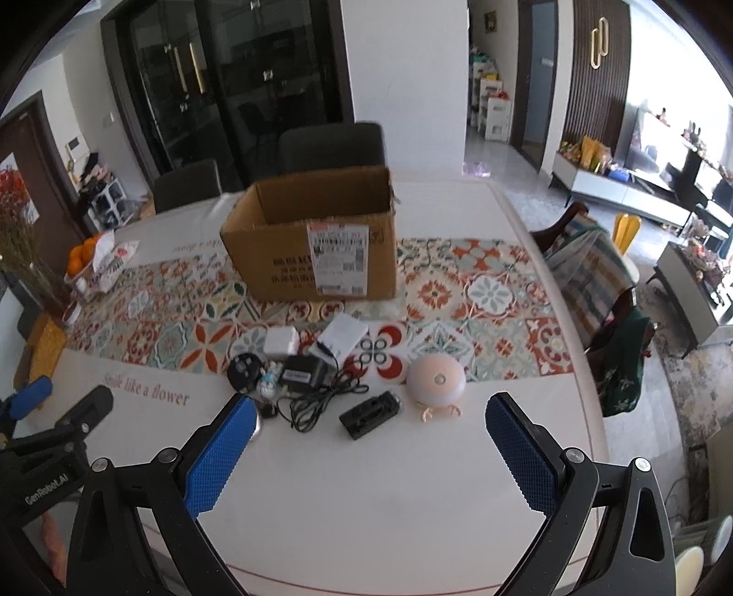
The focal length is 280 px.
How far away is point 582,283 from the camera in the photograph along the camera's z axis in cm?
44.1

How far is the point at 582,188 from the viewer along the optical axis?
166.5 centimetres

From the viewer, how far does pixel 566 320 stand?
373 millimetres

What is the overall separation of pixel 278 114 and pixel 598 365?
5.931 feet

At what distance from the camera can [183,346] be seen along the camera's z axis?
0.408m

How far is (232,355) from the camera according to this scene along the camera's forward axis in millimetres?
390

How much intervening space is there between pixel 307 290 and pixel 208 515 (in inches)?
13.88

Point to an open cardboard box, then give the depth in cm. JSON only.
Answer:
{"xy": [316, 248], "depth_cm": 34.2}

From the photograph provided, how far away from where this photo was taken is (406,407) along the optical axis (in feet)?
1.070

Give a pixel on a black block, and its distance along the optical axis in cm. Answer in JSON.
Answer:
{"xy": [369, 415], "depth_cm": 29.2}

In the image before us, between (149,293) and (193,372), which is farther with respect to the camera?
(149,293)

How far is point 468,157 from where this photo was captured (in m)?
2.509

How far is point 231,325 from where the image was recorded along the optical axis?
427 mm

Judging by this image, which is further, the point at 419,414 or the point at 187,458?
the point at 419,414

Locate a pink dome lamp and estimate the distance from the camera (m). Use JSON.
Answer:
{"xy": [435, 383], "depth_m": 0.307}

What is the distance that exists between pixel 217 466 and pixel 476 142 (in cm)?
376.0

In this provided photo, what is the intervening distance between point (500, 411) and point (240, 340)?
1.314 feet

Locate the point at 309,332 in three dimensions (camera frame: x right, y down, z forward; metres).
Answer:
(-0.089, 0.024, 0.405)

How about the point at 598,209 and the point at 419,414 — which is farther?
the point at 598,209

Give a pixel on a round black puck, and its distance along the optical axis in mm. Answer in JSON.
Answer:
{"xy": [245, 369], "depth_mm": 343}

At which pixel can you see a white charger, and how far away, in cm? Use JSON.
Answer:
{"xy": [281, 342], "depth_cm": 36.4}

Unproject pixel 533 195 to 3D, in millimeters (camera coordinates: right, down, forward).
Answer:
(1412, -1037, 1991)

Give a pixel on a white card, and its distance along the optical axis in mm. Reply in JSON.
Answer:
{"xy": [344, 335], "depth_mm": 377}
